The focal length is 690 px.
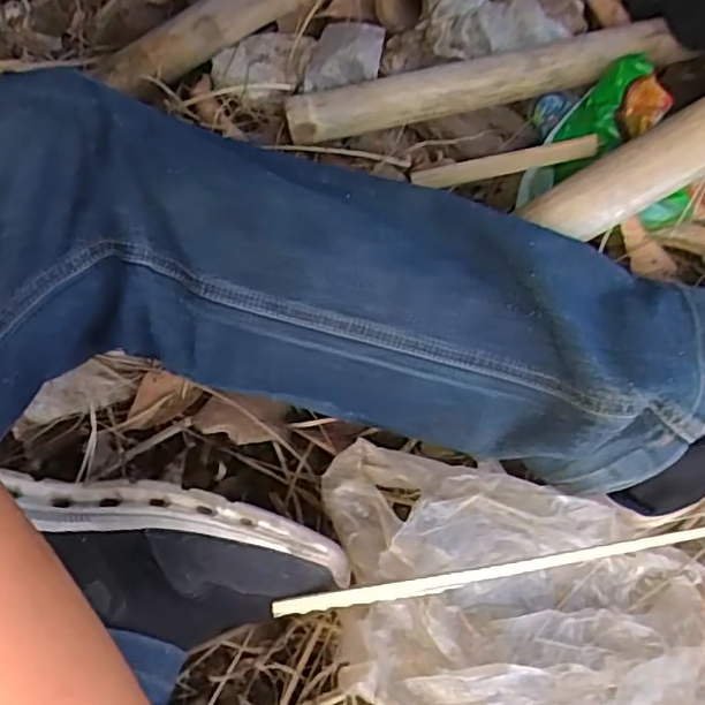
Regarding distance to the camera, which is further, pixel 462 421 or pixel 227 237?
pixel 462 421

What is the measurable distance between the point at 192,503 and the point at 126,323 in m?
0.10

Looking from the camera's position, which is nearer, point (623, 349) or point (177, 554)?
point (177, 554)

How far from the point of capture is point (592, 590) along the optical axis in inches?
15.99

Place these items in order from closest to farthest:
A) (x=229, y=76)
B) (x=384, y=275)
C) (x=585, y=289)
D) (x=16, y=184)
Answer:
(x=16, y=184) → (x=384, y=275) → (x=585, y=289) → (x=229, y=76)

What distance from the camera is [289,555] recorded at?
36.0 centimetres

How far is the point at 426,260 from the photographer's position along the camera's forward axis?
39.9 centimetres

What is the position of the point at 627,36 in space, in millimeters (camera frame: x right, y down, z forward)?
(243, -280, 615)

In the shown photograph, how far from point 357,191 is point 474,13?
295 mm

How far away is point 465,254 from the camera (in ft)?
1.33

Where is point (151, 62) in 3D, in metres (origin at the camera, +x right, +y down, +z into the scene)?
(-0.175, -0.252, 0.603)

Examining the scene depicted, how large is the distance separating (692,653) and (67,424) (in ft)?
1.29

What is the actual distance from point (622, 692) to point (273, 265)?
0.28 m

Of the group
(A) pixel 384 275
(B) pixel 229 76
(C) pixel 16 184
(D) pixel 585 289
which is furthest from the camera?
(B) pixel 229 76

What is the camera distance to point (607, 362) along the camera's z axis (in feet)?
1.29

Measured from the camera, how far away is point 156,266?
36.7 centimetres

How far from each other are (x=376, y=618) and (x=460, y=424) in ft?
0.41

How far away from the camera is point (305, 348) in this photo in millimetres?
387

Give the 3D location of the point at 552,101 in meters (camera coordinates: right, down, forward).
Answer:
(0.186, -0.233, 0.645)

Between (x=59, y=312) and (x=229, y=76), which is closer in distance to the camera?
(x=59, y=312)

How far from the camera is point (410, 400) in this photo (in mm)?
413

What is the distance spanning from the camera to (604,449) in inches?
16.28

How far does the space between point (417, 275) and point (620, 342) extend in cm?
12.3
